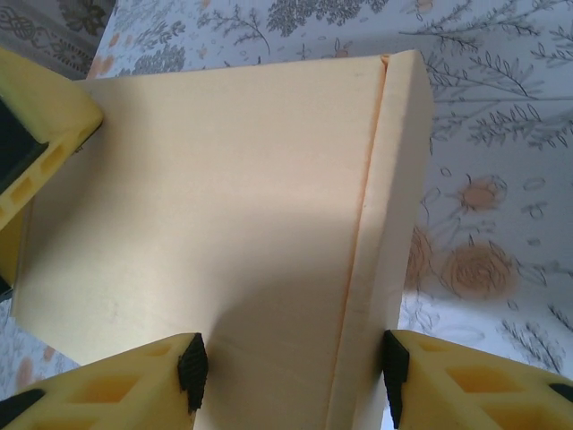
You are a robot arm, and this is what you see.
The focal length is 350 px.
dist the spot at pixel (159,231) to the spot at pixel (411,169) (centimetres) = 7.5
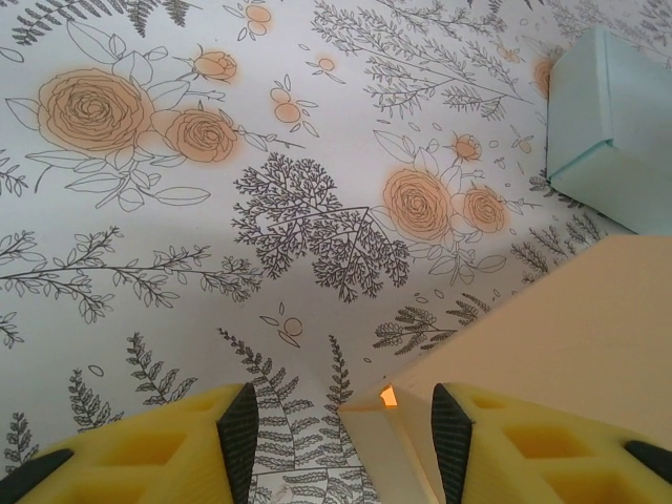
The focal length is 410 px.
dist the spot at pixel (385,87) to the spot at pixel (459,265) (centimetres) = 10.6
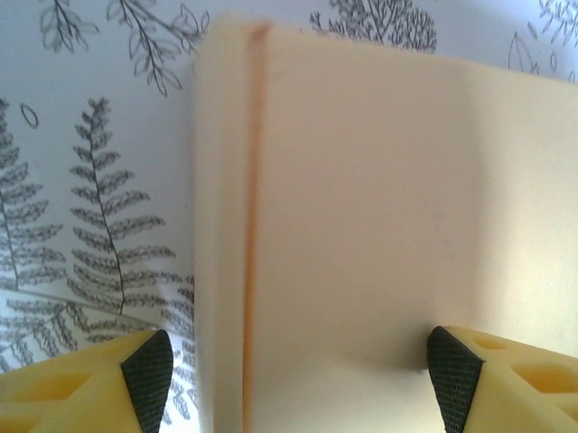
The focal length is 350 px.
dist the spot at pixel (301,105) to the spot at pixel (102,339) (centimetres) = 8.6
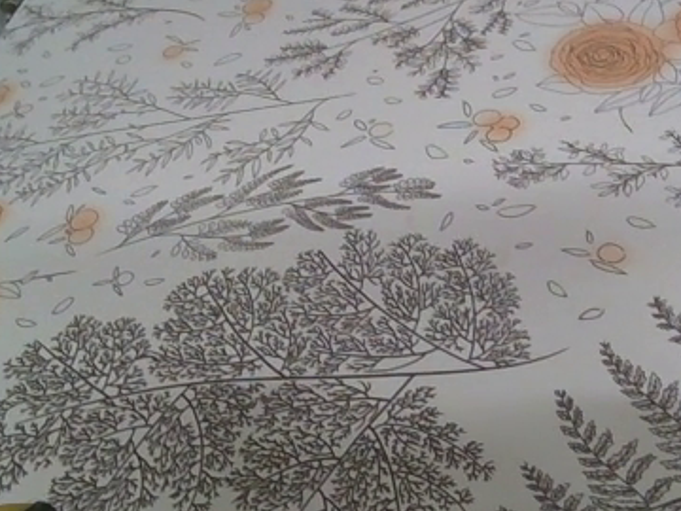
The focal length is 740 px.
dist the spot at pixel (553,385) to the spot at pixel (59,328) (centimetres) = 14.8
